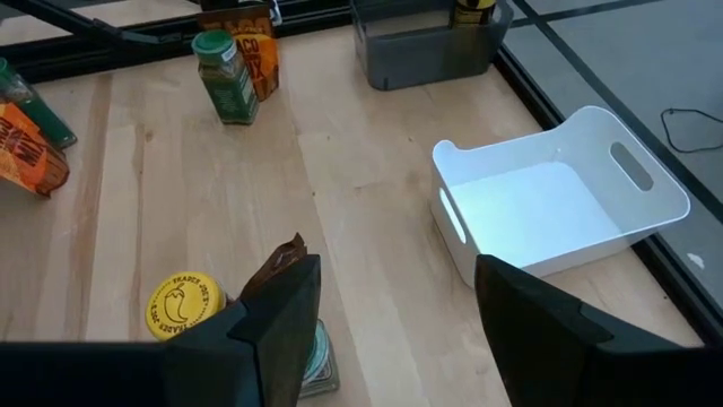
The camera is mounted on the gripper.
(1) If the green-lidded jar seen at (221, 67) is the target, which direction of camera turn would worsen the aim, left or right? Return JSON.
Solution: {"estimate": "right"}
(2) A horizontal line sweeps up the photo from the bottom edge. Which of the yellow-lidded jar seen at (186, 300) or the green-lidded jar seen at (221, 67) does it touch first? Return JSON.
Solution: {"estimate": "the yellow-lidded jar"}
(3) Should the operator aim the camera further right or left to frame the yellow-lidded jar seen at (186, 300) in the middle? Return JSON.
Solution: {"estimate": "left"}
